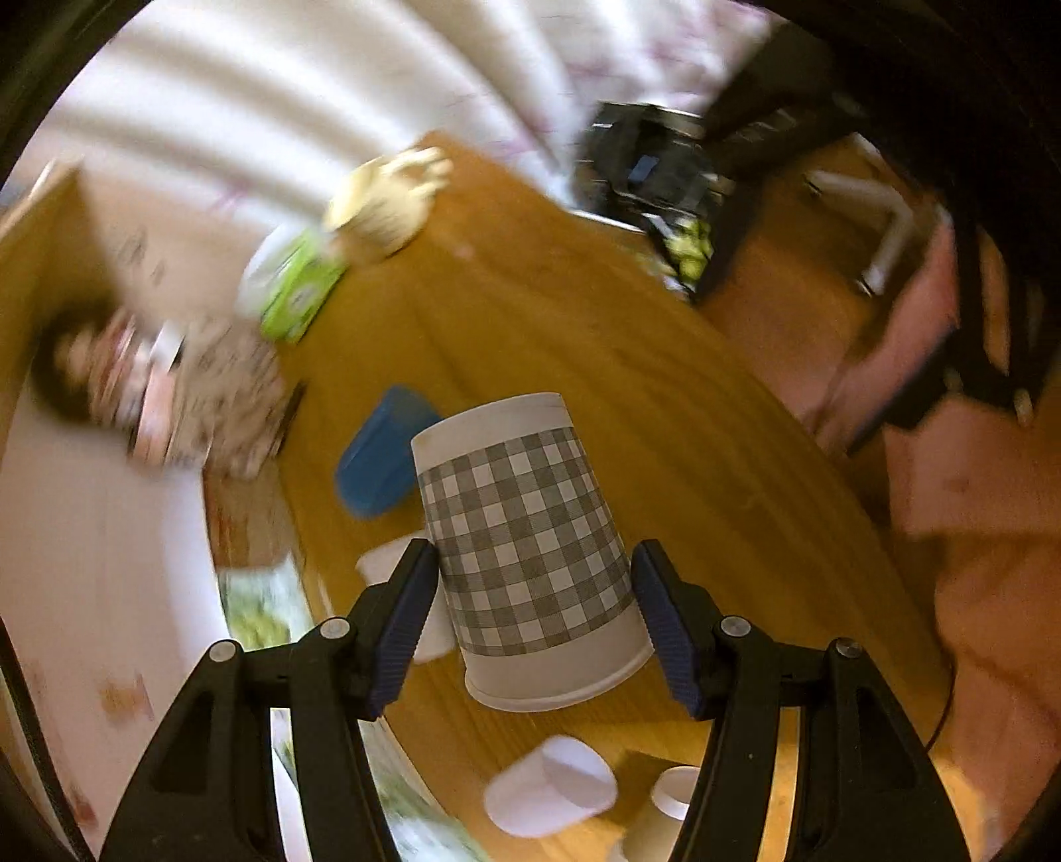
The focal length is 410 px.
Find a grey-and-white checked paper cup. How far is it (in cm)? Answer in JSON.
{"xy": [521, 528], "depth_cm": 10.0}
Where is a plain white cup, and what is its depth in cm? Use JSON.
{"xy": [561, 785], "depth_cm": 19.2}
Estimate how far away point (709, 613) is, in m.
0.077
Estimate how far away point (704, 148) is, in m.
0.110
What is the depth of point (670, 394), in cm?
24.3
